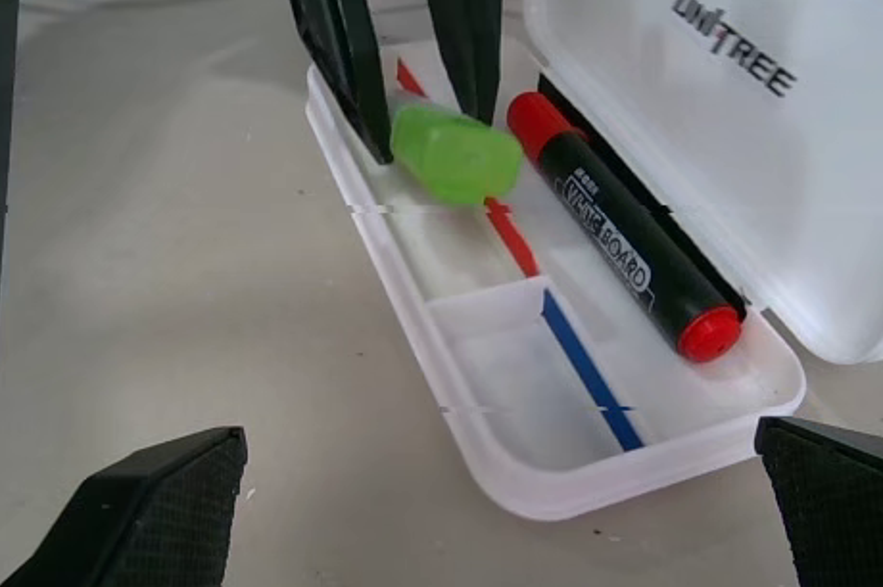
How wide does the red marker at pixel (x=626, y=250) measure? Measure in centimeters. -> 1.8 centimeters
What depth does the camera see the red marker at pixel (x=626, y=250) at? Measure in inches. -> 9.2 inches
